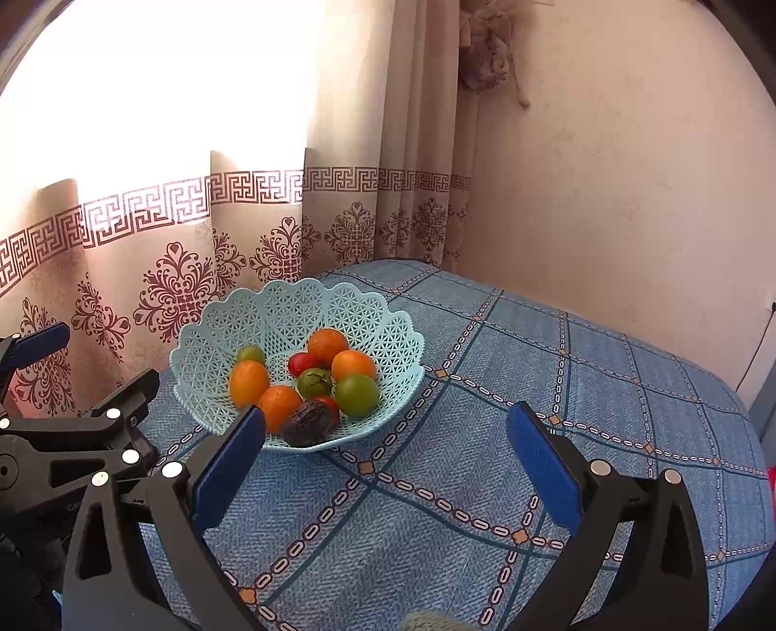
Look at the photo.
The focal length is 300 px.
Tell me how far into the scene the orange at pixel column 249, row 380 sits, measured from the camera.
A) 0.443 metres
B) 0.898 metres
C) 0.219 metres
C
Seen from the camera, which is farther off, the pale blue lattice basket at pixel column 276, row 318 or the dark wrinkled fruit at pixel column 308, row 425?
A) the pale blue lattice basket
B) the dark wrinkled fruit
A
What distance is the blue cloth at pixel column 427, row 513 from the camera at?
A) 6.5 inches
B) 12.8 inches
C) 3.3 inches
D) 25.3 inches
A
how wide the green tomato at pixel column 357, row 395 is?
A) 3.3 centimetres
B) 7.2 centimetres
A
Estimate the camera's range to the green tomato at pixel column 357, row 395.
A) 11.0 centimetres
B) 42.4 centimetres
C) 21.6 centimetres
C
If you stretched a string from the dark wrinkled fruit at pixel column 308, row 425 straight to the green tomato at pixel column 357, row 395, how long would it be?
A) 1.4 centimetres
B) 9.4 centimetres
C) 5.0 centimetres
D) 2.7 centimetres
C
